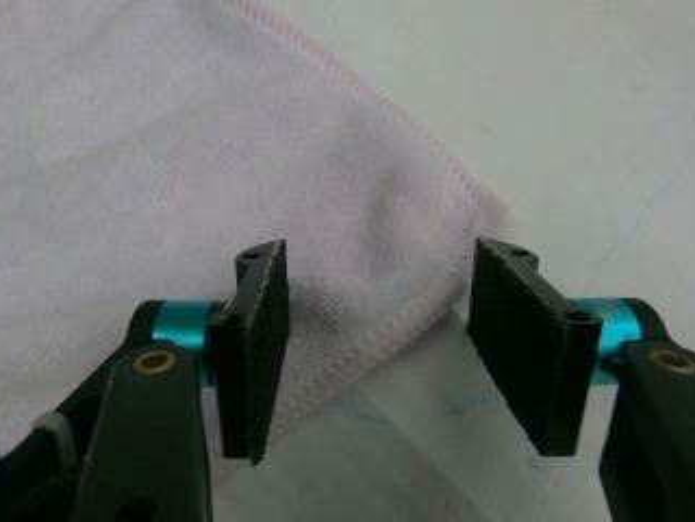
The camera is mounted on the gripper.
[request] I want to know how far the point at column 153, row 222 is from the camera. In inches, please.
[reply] 5
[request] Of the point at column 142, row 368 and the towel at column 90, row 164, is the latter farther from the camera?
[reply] yep
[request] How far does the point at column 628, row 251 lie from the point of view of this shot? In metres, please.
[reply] 0.12
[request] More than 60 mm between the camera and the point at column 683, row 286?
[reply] yep
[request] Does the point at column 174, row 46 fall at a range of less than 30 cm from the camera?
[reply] yep
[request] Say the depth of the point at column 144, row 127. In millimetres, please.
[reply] 133
